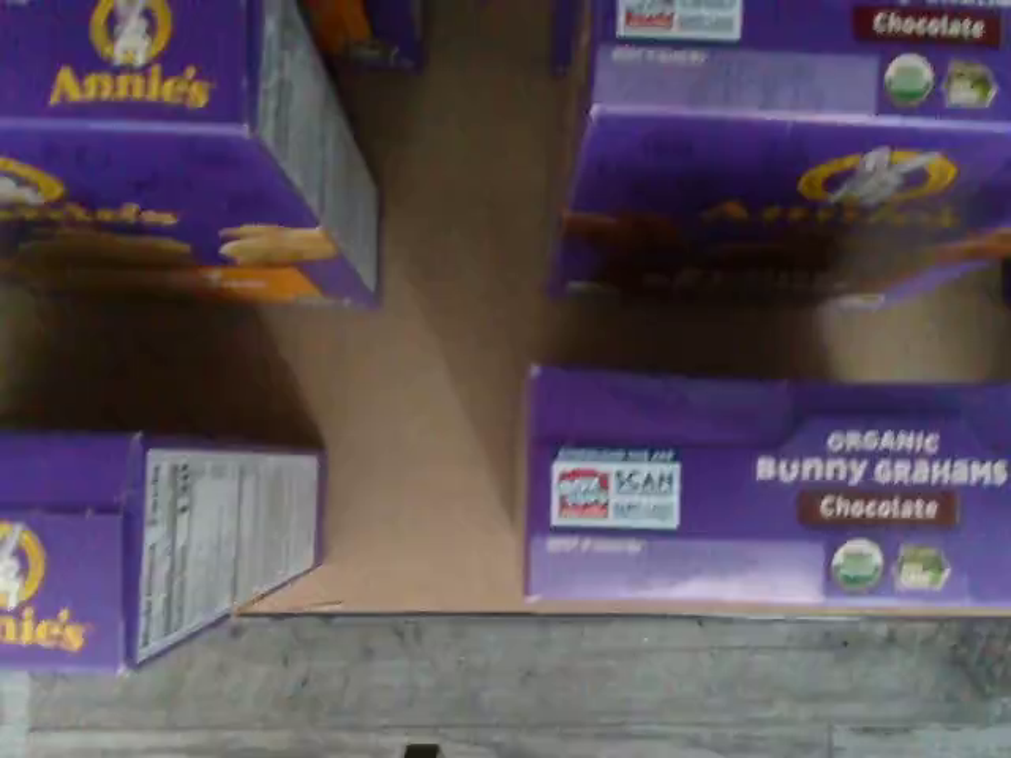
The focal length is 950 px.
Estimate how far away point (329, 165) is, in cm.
27.3
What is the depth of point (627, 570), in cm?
18.3
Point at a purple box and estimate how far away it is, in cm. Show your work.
Position in the image: (138, 537)
Edge pixels: (159, 655), (162, 440)
Apparent span = sqrt((162 - 159)^2 + (655 - 440)^2) = 215 px
True span: about 4.5 cm
Depth = focal length * true span / apparent span = 950 * 4.5 / 215 = 19.9 cm
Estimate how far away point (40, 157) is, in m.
0.205
